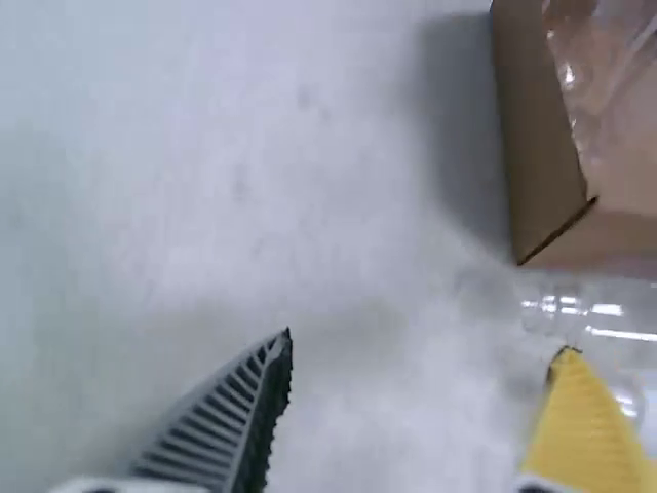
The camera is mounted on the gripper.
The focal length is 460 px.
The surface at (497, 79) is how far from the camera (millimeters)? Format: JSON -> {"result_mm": 207}
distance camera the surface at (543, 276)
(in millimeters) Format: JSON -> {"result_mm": 174}
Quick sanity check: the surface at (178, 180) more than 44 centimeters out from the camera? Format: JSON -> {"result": false}
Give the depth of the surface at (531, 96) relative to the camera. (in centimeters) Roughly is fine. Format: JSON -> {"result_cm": 17}
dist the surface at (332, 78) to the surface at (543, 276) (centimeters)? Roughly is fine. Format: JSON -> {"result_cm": 12}
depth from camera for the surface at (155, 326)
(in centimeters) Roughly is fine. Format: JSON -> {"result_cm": 16}
